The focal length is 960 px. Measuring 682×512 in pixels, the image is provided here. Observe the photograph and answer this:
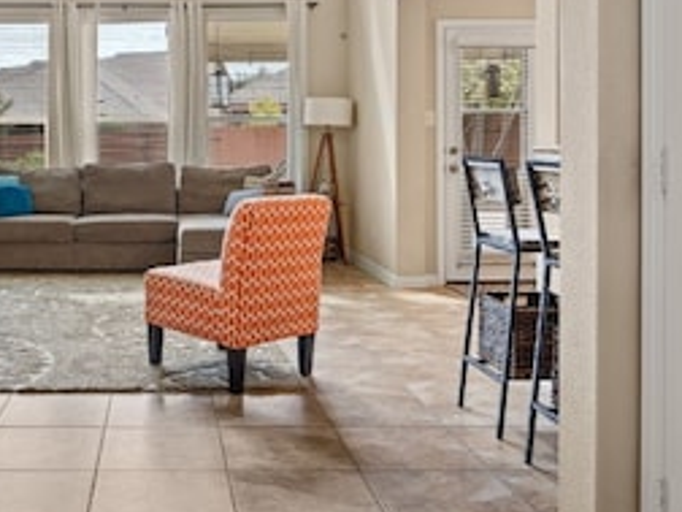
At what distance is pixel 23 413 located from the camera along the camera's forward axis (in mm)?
3781

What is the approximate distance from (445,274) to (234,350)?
12.0ft

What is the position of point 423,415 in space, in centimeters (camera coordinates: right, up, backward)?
(30, -62, -404)

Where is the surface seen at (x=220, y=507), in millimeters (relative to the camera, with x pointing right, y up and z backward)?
(-372, -751, -2970)

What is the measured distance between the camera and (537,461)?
3.56 meters

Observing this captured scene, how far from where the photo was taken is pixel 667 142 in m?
2.23

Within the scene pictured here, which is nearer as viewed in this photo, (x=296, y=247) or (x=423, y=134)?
(x=296, y=247)

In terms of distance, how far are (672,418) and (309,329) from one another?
91.5 inches

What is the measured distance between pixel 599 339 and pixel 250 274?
80.4 inches

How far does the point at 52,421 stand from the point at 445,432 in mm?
1491

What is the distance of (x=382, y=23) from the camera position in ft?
25.0

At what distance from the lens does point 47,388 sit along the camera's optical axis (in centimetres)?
411

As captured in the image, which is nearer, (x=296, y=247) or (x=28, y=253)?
(x=296, y=247)

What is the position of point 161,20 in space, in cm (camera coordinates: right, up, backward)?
(-167, 220, -874)

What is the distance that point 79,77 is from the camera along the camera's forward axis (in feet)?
28.0

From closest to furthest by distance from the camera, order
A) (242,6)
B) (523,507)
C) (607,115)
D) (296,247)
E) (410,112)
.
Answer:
1. (607,115)
2. (523,507)
3. (296,247)
4. (410,112)
5. (242,6)

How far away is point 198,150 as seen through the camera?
29.1 feet

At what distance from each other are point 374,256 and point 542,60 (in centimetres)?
258

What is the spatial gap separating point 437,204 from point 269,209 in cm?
365

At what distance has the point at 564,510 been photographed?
2582 millimetres

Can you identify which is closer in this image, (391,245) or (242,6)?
(391,245)

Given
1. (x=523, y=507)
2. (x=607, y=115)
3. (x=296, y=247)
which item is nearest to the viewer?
(x=607, y=115)

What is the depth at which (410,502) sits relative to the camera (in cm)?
312
